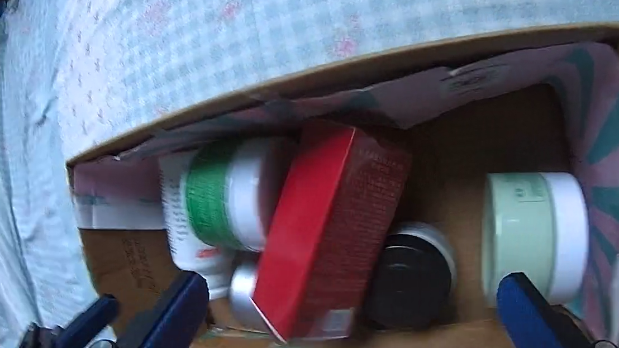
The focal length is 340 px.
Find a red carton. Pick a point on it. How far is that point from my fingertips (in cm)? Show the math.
Where the fingertips would meet: at (353, 272), depth: about 12.9 cm
Red carton: at (338, 200), depth: about 14.0 cm
Forward = object depth - fingertip depth = 14.0 - 12.9 = 1.1 cm
Right of the fingertips: about -0.6 cm
Down from the fingertips: about -2.7 cm
Distance = sqrt(forward^2 + right^2 + down^2) = sqrt(1.1^2 + (-0.6)^2 + (-2.7)^2) = 3.0 cm
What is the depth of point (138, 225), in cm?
21.1
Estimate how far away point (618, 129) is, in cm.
9.4
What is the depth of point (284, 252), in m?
0.149
